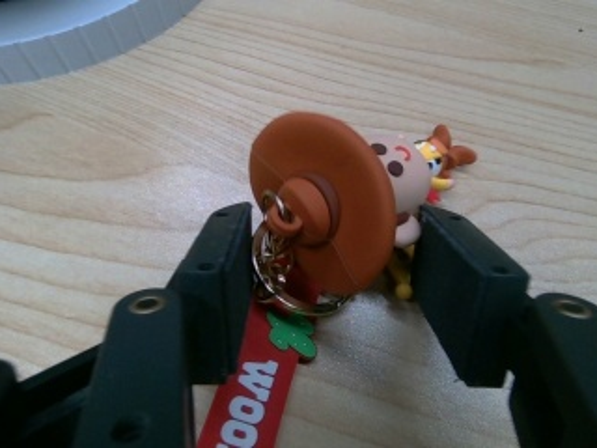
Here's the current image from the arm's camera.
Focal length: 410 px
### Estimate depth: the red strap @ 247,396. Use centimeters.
about 9.3 centimeters

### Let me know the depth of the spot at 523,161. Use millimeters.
about 130 millimeters

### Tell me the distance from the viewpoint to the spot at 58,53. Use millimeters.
about 143 millimeters

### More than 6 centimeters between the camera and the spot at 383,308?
yes

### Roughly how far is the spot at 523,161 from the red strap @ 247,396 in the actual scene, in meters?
about 0.110 meters

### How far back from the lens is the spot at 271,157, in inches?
about 3.2 inches

